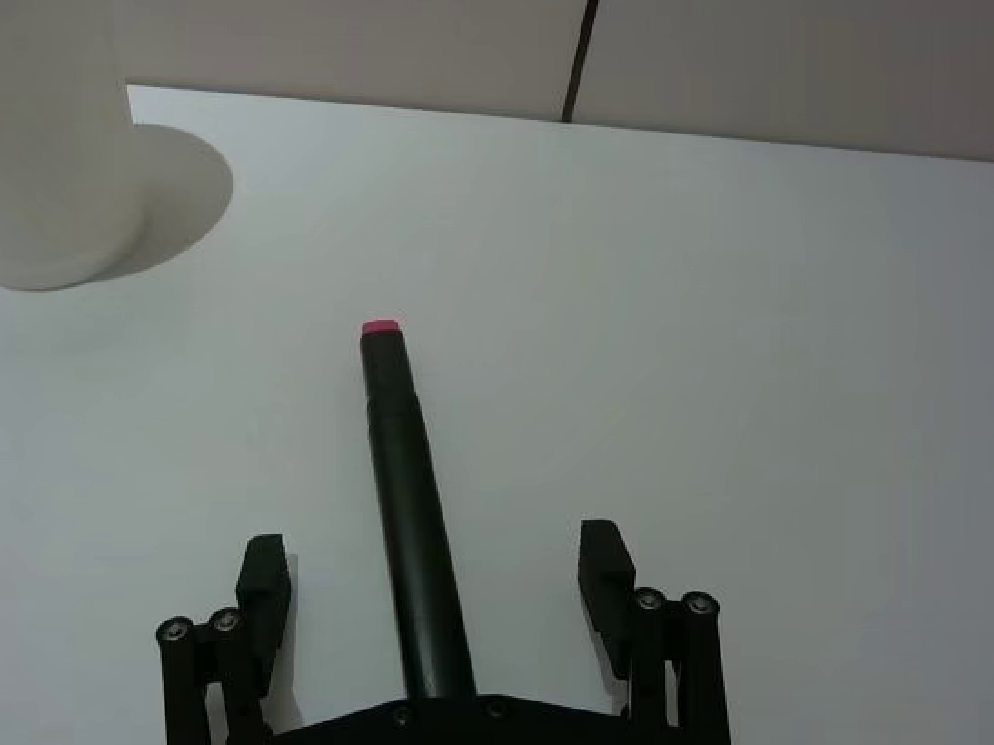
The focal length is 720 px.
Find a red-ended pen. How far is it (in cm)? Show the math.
Pixel: (431, 629)
Edge pixels: (383, 514), (438, 505)
Size in the image = sqrt((438 - 383)**2 + (514 - 505)**2) = 56 px
Actual size ~ 1.4 cm
Distance from the camera = focal length * actual size / size in the image = 720 * 1.4 / 56 = 18.0 cm
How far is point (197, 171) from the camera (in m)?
0.278
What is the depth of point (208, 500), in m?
0.202
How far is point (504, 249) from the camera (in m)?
0.259
